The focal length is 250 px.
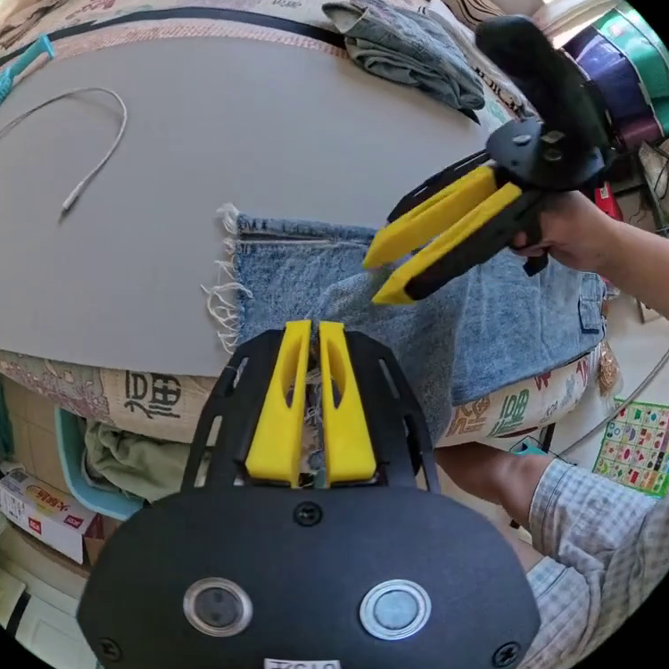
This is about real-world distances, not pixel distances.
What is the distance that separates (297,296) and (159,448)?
322mm

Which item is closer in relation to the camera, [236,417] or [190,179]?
[236,417]

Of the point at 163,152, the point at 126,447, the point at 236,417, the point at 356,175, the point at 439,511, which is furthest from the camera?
the point at 126,447

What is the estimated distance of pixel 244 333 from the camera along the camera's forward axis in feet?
0.608

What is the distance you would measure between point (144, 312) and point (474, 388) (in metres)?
0.332

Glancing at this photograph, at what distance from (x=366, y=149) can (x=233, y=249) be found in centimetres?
18.9

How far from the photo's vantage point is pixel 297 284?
20.0cm

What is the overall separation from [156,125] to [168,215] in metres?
0.111

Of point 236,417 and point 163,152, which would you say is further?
point 163,152

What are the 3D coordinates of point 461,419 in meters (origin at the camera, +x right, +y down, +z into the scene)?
(0.167, 0.113, 0.299)

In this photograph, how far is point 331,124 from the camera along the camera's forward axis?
21.6 centimetres

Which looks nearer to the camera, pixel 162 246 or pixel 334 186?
pixel 162 246

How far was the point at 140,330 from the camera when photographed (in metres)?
0.162

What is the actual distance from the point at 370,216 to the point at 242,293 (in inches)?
5.78

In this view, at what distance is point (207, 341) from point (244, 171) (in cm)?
15.3

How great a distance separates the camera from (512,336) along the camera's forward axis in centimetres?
29.7

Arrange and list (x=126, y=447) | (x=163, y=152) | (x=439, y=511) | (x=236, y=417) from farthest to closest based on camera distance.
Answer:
(x=126, y=447) → (x=163, y=152) → (x=236, y=417) → (x=439, y=511)

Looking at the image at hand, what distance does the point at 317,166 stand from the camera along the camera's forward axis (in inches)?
8.29

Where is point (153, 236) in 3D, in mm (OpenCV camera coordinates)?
(-147, -78, 160)

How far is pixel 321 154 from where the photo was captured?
21.2cm

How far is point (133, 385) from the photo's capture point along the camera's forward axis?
17.4 cm

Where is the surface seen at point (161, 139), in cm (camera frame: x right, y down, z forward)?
(-16.0, -18.1, 15.2)

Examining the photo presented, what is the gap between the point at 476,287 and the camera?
0.894 feet
